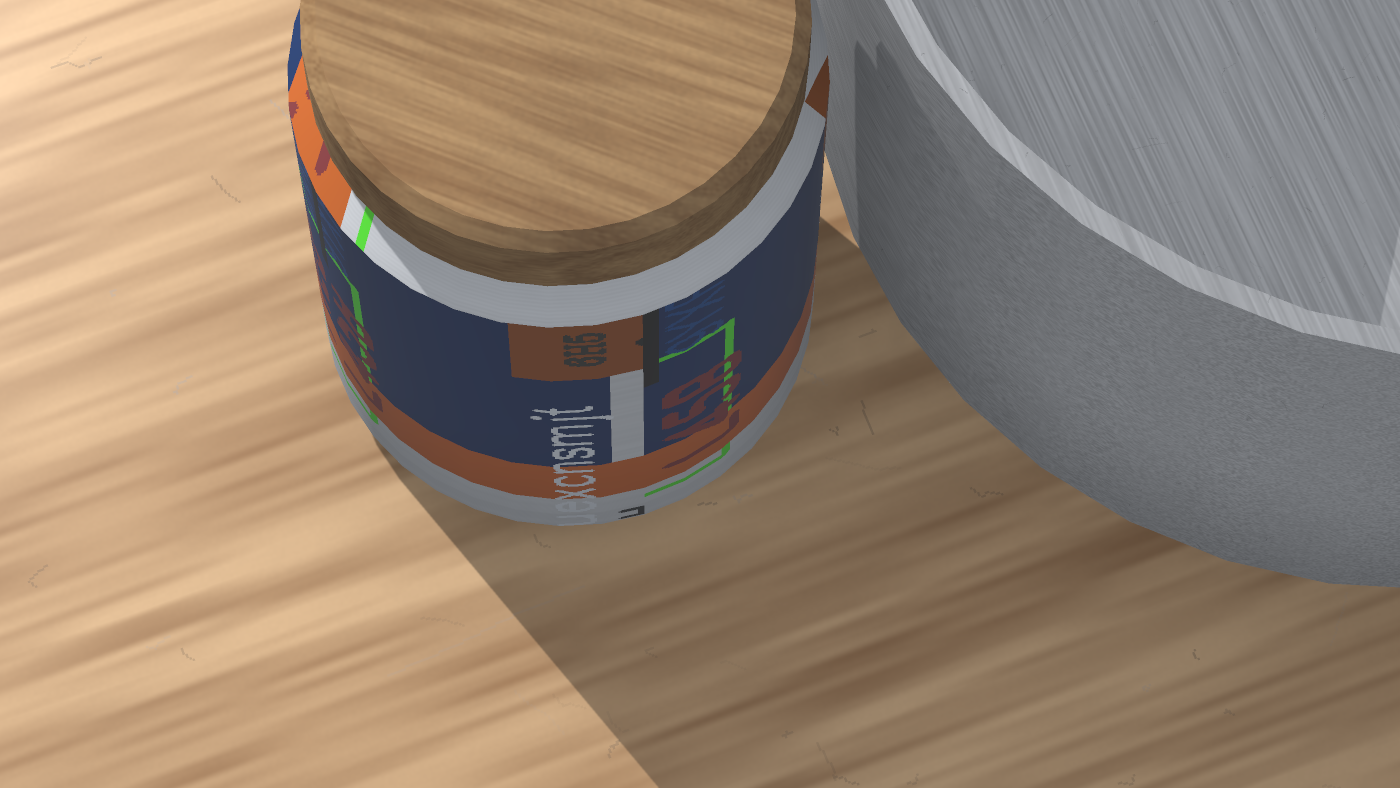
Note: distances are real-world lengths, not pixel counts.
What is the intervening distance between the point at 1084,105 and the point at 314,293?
112 mm

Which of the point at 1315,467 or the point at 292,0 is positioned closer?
the point at 1315,467

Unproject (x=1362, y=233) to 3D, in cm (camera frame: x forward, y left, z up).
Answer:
(72.7, -9.3, 2.2)

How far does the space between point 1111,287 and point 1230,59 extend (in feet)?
0.338

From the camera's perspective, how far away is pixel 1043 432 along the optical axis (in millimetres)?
706

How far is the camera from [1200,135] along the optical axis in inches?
28.81

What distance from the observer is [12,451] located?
71.9 cm

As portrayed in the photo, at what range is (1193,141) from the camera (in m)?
0.731

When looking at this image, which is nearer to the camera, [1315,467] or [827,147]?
[1315,467]

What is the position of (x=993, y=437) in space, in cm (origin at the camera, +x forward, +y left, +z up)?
(72.0, -4.1, -0.6)

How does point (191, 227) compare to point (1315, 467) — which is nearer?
point (1315, 467)

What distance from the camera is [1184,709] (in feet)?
2.320

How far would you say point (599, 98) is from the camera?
62.6 cm

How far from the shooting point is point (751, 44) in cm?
62.9

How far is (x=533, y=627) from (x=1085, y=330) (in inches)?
3.78

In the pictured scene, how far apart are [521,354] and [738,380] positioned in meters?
0.044

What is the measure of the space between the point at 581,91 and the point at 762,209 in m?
0.030

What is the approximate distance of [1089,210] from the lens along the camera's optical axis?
0.630 meters

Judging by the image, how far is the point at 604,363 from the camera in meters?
0.651

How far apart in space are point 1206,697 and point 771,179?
11.3 centimetres

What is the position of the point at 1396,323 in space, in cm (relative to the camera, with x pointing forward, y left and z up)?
(72.2, -9.7, 1.0)
